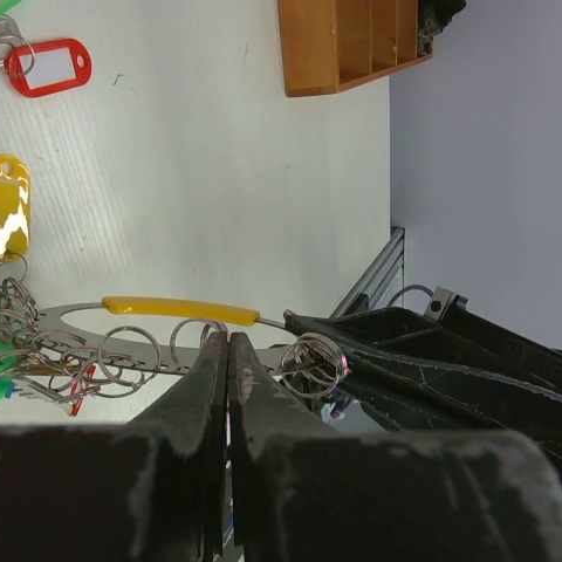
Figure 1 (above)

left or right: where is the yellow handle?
left
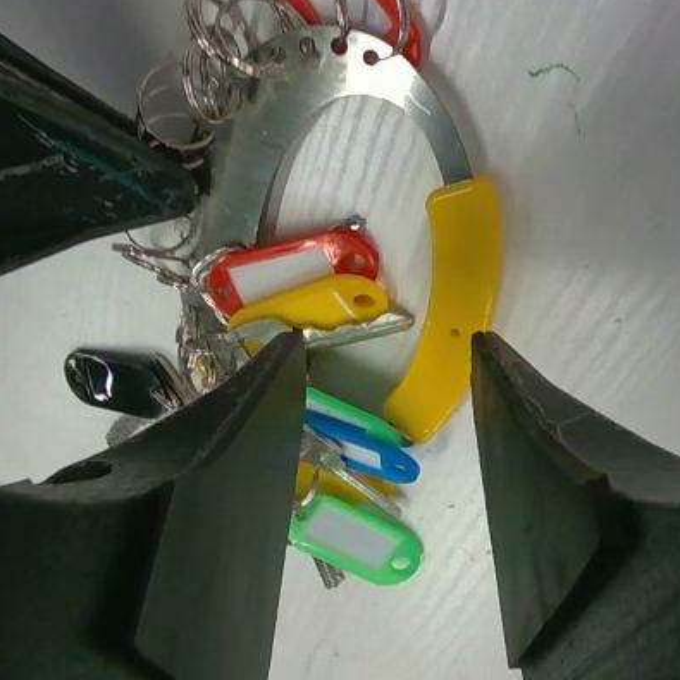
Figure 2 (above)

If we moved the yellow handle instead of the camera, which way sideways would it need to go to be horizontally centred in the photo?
left
